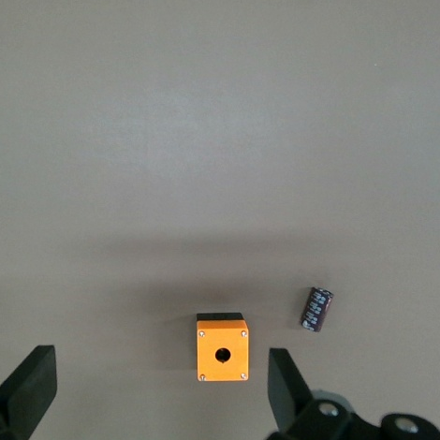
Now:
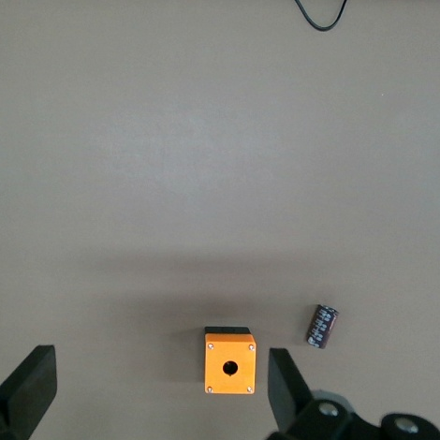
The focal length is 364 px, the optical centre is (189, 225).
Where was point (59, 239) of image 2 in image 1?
[43, 229]
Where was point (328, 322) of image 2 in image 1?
[322, 305]
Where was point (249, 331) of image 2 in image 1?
[242, 317]
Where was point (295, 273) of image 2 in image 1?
[288, 256]
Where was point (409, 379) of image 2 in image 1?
[407, 359]
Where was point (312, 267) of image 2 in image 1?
[305, 249]
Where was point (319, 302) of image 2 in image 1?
[313, 285]
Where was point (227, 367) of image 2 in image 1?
[219, 354]
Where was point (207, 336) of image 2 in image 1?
[198, 323]
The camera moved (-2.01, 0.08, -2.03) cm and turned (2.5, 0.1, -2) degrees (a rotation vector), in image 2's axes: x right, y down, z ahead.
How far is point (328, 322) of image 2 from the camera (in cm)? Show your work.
In image 1: (322, 305)
Lens distortion: small
Without the rotation = (322, 305) rotated by (-2.5, -0.1, 2) degrees = (320, 326)
Shift in x = 320 − 328 = -8 px, too small to triangulate
Depth ≈ 55.5 cm
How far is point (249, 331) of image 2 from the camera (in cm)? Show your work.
In image 1: (242, 317)
Lens distortion: small
Without the rotation = (242, 317) rotated by (-2.5, -0.1, 2) degrees = (238, 336)
Shift in x = 238 − 249 = -11 px
Pixels from centre = 238 − 189 = 49 px
Depth = (focal length × move right − pixels from centre × move ahead) / shift = (364 × (-2.01) − 49 × (-2.03)) / (-11) = (-731.64 − (-99.47)) / (-11) = -632.17 / (-11) = 57.5 cm
